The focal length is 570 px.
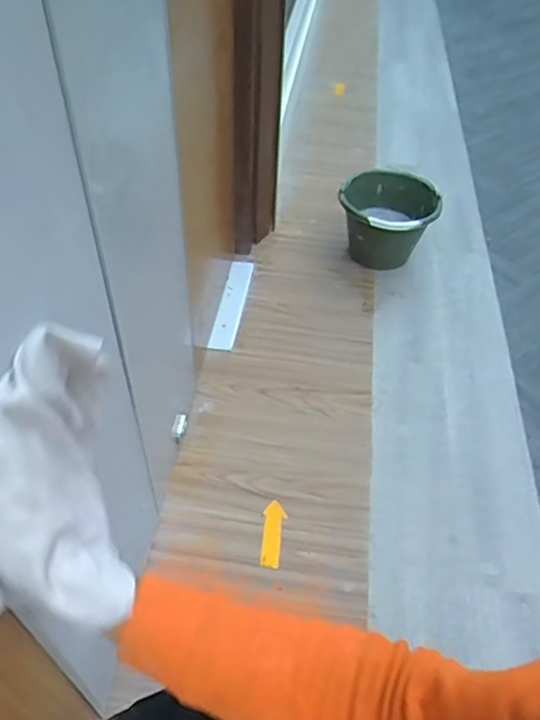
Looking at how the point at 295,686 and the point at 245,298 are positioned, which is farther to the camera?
the point at 245,298

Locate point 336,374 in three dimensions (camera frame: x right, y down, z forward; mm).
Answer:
(140, 31, 1198)

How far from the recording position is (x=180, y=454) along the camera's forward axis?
104.5cm

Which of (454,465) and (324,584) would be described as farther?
(454,465)

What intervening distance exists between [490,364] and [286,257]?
56.2 centimetres

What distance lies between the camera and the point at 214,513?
972 millimetres

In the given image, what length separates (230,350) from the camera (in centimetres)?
124.1

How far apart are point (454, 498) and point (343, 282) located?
59.4 cm

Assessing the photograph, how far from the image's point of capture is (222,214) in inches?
51.84

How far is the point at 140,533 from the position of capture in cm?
91.2

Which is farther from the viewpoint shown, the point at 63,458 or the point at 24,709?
the point at 24,709

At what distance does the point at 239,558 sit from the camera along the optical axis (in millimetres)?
926

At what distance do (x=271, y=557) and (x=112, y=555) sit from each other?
0.531m

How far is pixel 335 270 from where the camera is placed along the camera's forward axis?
56.09 inches

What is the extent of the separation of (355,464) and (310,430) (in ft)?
0.355

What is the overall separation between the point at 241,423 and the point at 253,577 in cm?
30.6

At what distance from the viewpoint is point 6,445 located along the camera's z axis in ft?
1.261

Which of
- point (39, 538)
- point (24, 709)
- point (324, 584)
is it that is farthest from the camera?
point (324, 584)

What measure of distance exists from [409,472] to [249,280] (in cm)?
60.2

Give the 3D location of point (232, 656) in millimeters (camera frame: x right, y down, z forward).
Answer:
(-26, 206, 395)

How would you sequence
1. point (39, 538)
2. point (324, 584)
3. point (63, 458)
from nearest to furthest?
point (39, 538) → point (63, 458) → point (324, 584)

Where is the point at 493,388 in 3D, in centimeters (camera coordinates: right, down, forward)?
(45.7, 5.8, 116.5)

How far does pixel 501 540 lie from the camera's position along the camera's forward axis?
0.966 metres
